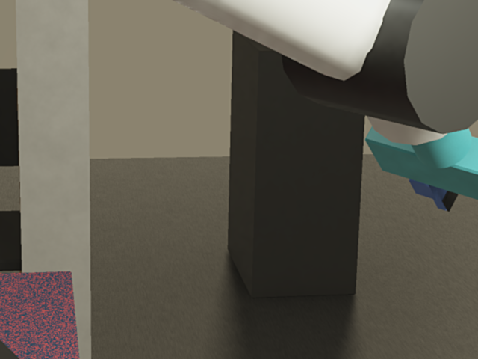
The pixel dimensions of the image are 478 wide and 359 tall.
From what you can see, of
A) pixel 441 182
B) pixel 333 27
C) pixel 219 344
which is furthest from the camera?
pixel 219 344

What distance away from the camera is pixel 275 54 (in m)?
3.716

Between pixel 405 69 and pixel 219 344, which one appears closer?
pixel 405 69

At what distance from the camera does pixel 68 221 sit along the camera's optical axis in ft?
9.084

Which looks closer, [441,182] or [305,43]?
[305,43]

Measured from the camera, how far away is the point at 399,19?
757 mm

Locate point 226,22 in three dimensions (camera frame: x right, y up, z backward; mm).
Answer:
(-8, 98, -747)

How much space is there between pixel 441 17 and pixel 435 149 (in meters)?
0.159

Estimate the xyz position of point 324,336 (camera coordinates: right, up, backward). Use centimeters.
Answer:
(26.0, -47.9, -361.6)

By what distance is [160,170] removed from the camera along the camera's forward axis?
5.497 meters

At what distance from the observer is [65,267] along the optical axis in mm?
2796

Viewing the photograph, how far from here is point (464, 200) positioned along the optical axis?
5.142m

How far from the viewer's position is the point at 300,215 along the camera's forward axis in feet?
12.694

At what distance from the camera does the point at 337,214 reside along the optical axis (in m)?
3.890

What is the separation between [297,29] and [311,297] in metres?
3.237

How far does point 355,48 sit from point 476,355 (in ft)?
9.417

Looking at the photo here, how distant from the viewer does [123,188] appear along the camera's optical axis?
17.002 ft

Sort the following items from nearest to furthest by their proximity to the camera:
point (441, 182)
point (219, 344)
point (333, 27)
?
point (333, 27) < point (441, 182) < point (219, 344)

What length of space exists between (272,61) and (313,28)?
298.2 centimetres

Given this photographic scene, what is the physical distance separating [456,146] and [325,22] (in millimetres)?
207

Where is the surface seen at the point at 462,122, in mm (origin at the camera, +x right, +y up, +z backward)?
(151, 39, -804)

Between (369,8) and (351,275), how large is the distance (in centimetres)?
323.5

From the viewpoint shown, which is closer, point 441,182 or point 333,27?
point 333,27
